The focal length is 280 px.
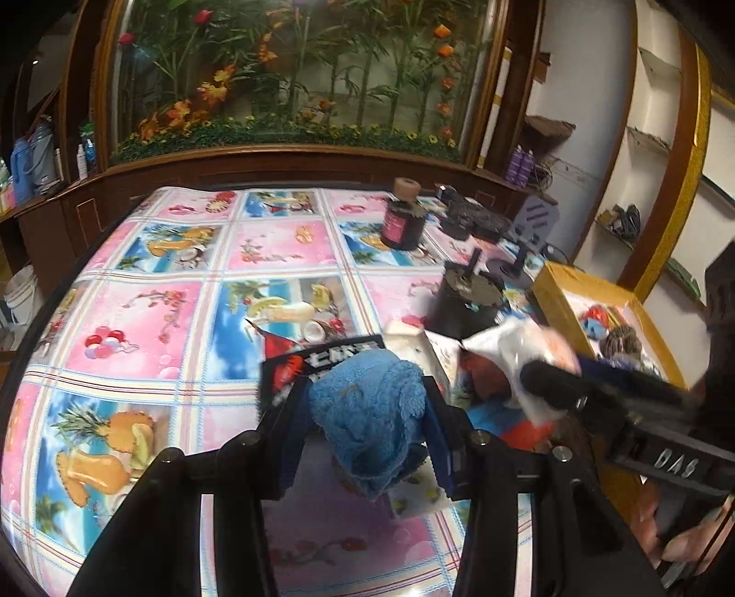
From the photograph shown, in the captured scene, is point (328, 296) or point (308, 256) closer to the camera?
point (328, 296)

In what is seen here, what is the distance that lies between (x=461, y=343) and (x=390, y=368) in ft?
0.48

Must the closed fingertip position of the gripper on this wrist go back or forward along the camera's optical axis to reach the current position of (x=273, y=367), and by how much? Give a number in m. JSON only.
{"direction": "forward", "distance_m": 0.055}

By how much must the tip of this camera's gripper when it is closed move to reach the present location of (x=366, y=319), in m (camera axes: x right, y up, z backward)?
(0.001, 0.025, -0.129)

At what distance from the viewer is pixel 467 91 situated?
1060 millimetres

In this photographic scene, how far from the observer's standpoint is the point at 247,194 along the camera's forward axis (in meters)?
0.47

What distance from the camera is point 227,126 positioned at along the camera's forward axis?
0.91 m

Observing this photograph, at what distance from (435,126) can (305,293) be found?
4.396 feet

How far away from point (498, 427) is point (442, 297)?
113mm

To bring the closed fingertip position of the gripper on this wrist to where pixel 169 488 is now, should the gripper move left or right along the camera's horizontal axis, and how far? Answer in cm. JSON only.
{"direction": "left", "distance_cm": 5.1}

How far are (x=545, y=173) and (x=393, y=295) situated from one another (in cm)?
168.2

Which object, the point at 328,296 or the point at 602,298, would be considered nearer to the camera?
the point at 328,296

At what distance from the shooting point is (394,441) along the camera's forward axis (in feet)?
0.29

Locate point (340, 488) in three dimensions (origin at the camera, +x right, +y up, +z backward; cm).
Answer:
(-1.5, -10.7, -14.4)

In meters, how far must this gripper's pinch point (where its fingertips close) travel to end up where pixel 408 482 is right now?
0.06

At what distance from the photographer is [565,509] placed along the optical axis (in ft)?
0.14

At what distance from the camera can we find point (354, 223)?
0.42m

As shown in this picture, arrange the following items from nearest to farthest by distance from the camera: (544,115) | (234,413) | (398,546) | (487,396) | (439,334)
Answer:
(398,546)
(234,413)
(487,396)
(439,334)
(544,115)

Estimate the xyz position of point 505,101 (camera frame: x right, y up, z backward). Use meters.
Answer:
(0.792, 1.184, -1.138)

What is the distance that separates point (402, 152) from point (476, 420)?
4.263 ft

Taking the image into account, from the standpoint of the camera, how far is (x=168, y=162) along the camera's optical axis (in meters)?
0.83

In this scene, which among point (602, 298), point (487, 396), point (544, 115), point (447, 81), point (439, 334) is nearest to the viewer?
point (487, 396)

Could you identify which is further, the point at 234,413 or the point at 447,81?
the point at 447,81

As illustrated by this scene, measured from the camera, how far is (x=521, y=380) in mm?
124

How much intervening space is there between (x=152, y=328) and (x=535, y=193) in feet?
5.64

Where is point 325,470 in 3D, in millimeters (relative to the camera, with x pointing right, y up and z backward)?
(-25, -98, -151)

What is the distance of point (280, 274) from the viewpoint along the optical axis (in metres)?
0.29
